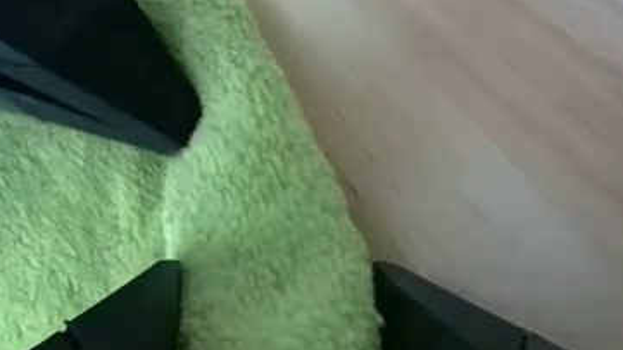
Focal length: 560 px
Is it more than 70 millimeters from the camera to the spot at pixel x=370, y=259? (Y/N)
Y
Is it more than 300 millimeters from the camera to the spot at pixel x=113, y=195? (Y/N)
N
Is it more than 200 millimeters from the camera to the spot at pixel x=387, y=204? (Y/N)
N
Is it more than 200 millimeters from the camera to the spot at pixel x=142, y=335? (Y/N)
N
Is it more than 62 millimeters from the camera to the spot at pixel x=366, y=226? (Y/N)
Y
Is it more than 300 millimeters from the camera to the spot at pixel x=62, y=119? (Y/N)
N
